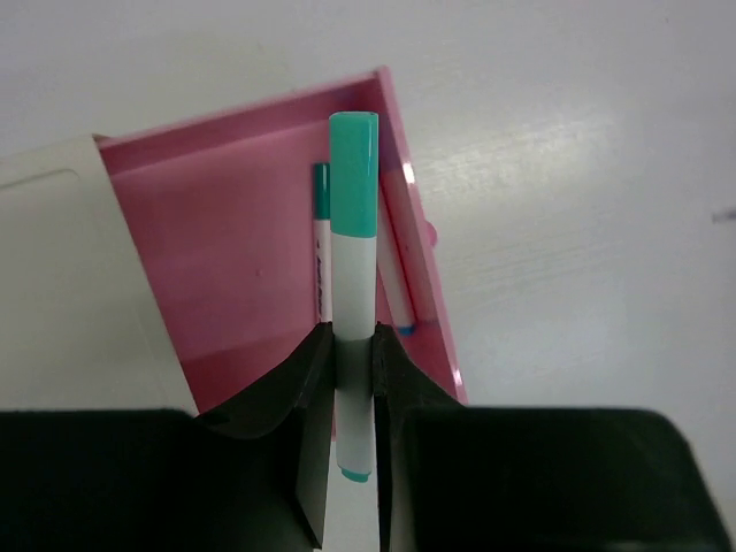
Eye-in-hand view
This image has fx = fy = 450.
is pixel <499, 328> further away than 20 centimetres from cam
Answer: Yes
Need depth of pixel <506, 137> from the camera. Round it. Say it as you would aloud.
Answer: Thirty-three centimetres
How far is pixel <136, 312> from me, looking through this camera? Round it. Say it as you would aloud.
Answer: Eighteen centimetres
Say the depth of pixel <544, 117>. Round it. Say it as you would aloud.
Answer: Thirty-three centimetres
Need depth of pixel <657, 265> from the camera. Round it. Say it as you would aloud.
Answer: Thirty-five centimetres
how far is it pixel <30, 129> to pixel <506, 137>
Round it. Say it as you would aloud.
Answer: Thirty-four centimetres
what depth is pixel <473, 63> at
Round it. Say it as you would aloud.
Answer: Thirty-two centimetres
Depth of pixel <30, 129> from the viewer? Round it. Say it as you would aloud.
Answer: Thirty-one centimetres
